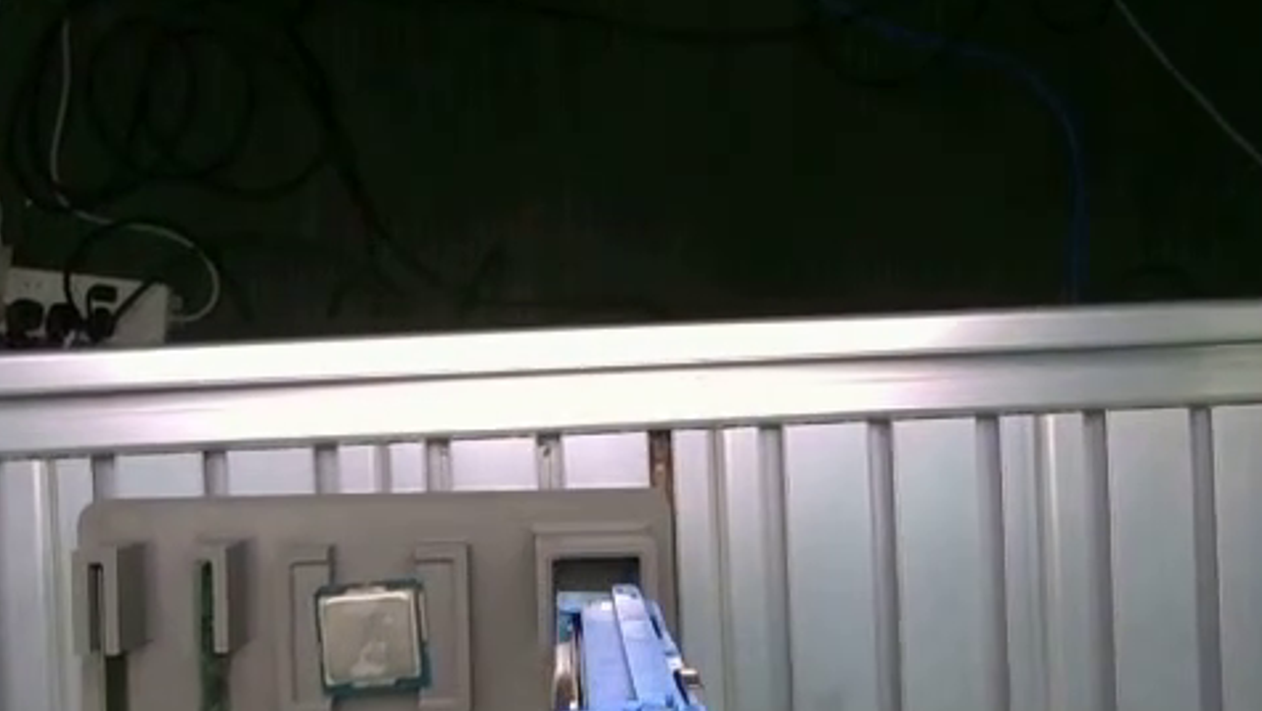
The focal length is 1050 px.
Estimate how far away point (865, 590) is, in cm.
37.6
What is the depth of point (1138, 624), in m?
0.379
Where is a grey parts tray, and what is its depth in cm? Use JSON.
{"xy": [319, 672], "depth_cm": 35.4}
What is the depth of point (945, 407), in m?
0.377
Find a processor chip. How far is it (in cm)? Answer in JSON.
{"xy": [372, 627], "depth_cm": 35.1}
